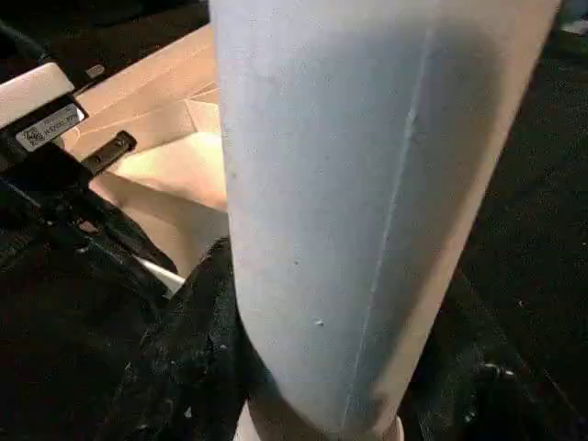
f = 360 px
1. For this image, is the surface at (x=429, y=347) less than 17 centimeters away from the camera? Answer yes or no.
yes
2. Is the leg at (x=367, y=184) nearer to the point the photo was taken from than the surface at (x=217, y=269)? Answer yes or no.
yes
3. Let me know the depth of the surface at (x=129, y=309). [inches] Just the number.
8.2
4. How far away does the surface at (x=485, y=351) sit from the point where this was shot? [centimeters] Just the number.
6.1
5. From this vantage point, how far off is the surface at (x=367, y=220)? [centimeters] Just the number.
5.1
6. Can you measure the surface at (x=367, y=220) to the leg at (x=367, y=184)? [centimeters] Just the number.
0.6
